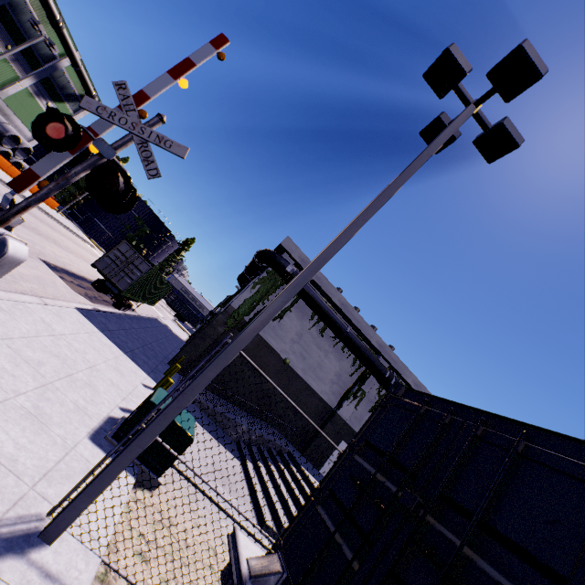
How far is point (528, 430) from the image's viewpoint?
2.43 meters

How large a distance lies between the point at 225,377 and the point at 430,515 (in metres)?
16.8

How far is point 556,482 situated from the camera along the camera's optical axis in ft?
6.70

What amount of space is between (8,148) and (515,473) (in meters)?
44.9

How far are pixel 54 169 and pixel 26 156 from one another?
3953cm

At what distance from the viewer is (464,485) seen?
2.46m

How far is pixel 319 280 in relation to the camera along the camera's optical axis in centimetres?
1955

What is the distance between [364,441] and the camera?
12.3 ft

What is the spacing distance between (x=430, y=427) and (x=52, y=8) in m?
44.9

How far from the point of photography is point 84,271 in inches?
835

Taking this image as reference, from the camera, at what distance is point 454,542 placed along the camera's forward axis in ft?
7.25

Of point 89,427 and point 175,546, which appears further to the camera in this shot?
point 89,427

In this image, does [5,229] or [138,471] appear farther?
[138,471]

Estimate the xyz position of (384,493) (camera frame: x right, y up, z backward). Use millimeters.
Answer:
(929, -2030, -2959)

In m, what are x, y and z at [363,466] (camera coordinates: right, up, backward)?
(0.83, -2.04, -3.43)

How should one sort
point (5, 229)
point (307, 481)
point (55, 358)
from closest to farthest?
point (5, 229) < point (55, 358) < point (307, 481)

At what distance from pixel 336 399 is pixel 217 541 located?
14.6m

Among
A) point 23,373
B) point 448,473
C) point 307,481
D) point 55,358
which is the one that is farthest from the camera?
point 307,481

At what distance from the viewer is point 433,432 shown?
3008 mm

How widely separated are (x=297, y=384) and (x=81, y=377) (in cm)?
1401

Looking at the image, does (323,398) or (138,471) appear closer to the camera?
(138,471)

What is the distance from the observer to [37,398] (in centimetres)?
519

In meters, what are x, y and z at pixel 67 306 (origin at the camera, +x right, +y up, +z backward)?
(-8.14, -0.51, -10.56)
